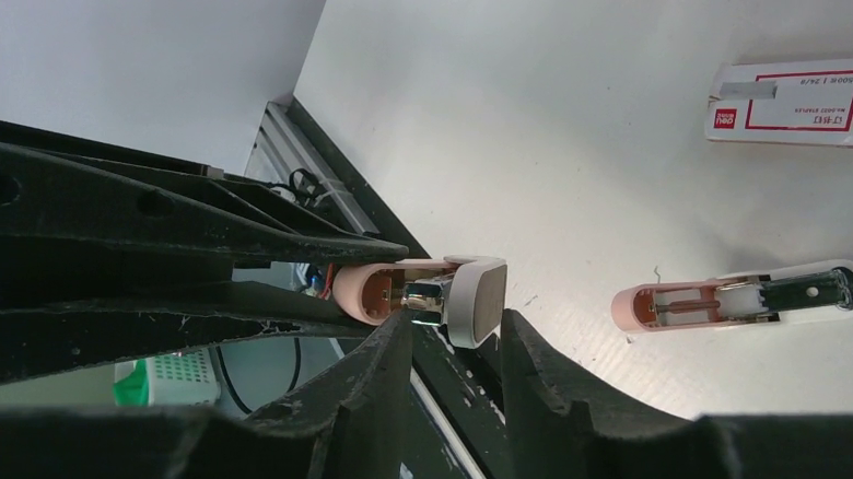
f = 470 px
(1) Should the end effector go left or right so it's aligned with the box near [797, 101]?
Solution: Right
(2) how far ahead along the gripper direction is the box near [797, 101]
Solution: About 11.5 centimeters
